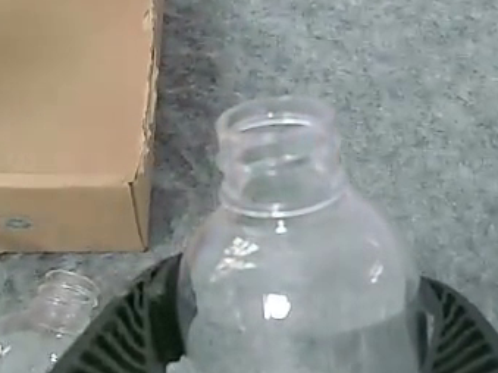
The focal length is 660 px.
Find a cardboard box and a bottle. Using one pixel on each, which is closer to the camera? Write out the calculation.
Cardboard box: at (0, 103), depth ≈ 27.5 cm
Bottle: at (301, 316), depth ≈ 11.9 cm
Comparison: 11.9 < 27.5
Closer: bottle
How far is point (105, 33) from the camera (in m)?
0.300
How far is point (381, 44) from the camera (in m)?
0.316
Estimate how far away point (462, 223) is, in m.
0.272
